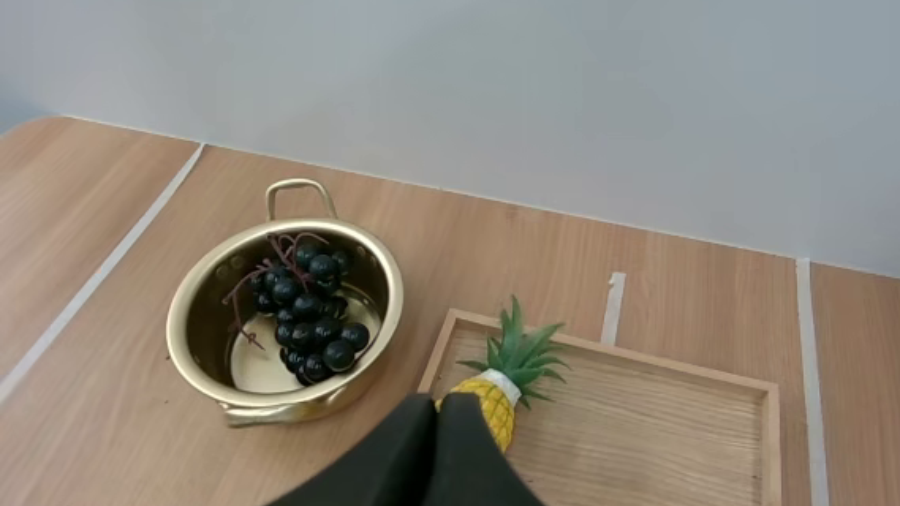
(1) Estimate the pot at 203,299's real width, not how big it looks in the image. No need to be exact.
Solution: 16 cm
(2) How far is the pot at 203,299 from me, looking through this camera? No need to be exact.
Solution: 46 cm
